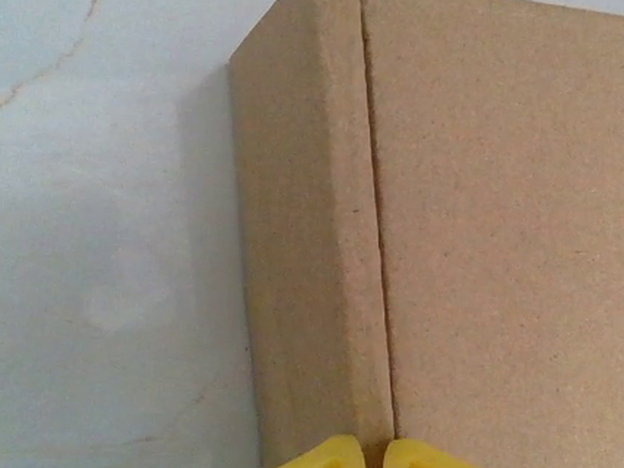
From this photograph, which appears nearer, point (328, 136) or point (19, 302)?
point (328, 136)

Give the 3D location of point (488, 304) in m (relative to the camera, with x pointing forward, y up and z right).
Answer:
(0.100, -0.013, 0.032)

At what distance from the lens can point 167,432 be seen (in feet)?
0.416

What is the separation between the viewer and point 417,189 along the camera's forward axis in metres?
0.095

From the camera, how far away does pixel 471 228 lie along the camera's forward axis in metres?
0.099

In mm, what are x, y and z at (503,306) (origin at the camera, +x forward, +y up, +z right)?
(101, -13, 35)

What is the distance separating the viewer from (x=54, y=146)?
0.119 meters

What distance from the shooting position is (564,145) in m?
0.108

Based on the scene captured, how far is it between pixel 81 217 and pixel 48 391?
35 millimetres

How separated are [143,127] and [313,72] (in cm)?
4.8

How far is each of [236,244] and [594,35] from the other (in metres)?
0.088

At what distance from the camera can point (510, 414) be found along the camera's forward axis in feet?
0.329

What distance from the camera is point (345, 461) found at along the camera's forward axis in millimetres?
81

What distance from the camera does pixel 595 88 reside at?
0.111 meters

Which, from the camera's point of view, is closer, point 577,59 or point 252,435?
point 577,59

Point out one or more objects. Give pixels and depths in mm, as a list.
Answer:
- lid (601,244): 110 mm
- side wall (309,215): 100 mm

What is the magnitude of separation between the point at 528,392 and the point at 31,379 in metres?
0.096
